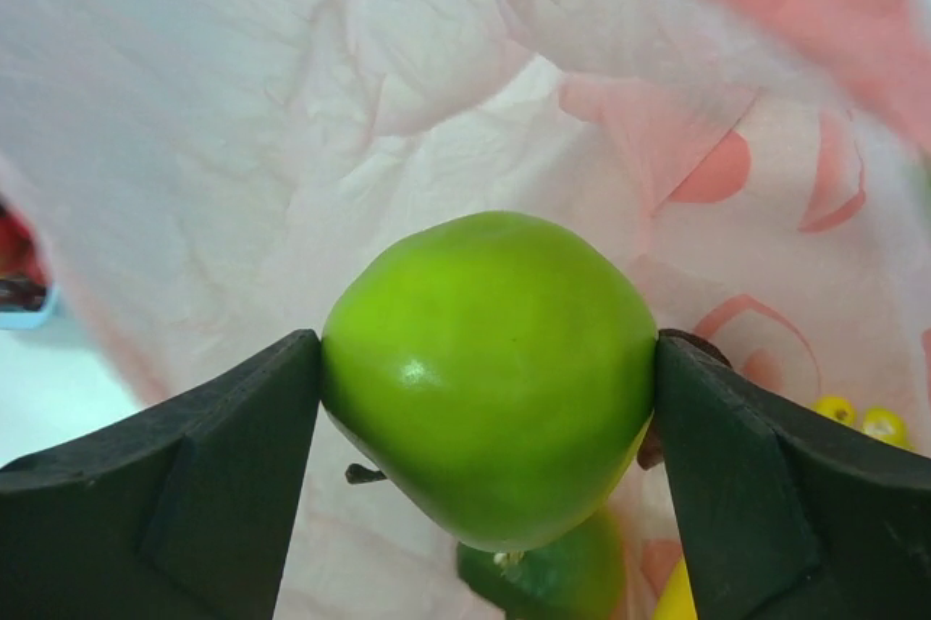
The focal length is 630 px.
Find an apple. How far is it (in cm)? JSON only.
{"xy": [488, 410], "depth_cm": 11.7}
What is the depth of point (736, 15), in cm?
31.2
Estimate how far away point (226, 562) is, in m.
0.095
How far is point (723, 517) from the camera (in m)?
0.104
